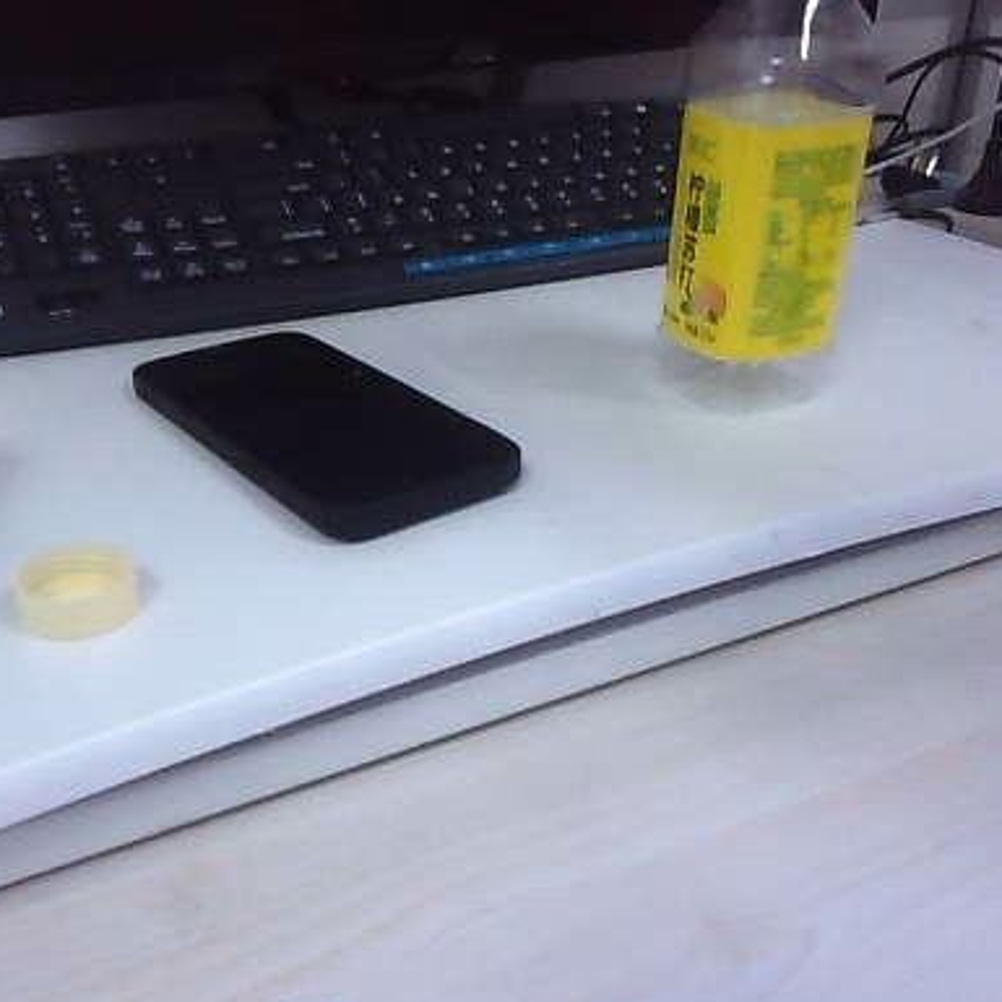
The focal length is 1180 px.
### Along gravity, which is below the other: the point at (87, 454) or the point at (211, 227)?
the point at (87, 454)

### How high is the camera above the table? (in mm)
approx. 191 millimetres

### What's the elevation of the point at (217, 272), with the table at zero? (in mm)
approx. 19 millimetres

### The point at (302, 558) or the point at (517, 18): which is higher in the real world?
the point at (517, 18)

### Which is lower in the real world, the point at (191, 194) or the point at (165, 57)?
the point at (191, 194)

